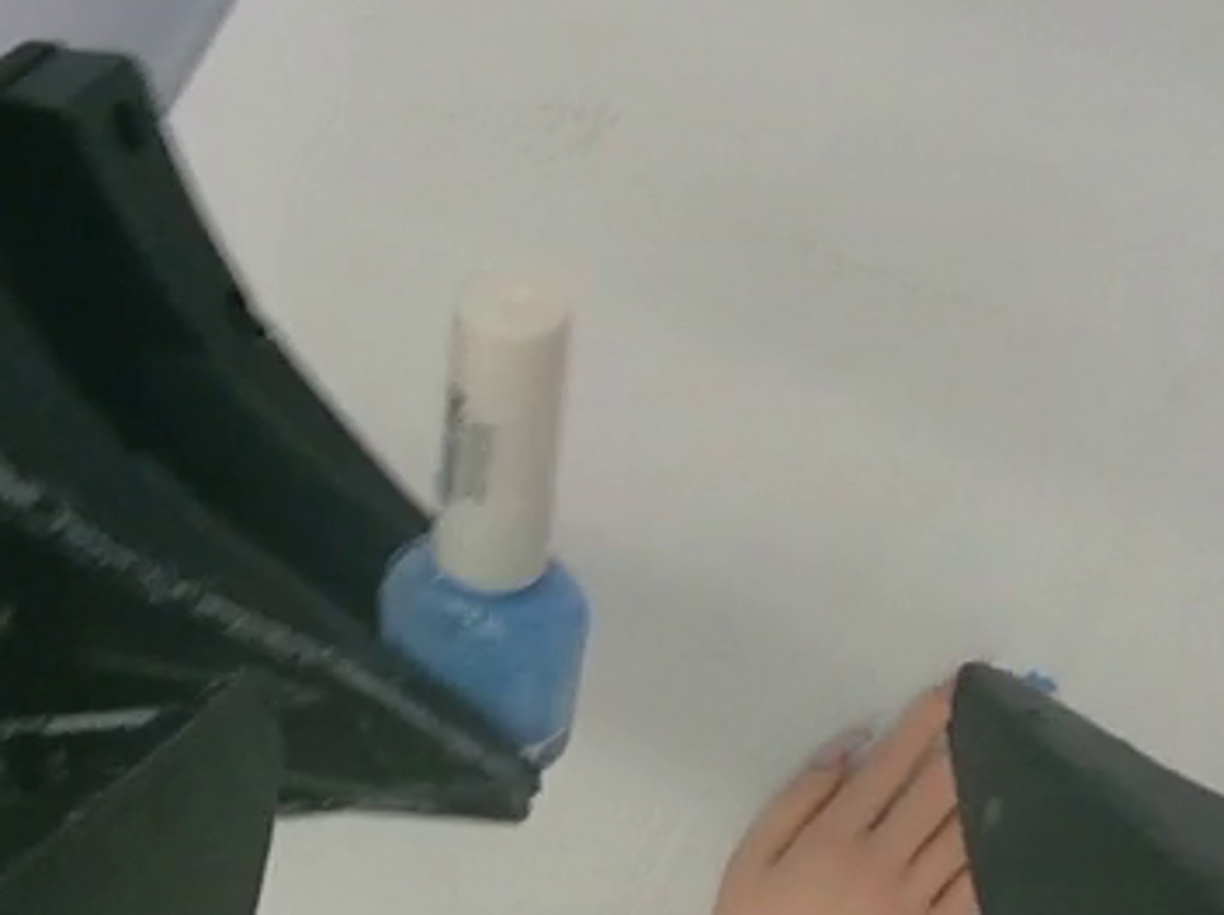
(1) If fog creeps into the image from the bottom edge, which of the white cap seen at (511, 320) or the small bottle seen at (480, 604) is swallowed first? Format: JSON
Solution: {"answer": "the small bottle"}
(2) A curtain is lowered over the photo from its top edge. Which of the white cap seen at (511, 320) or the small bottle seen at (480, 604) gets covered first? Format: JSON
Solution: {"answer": "the white cap"}
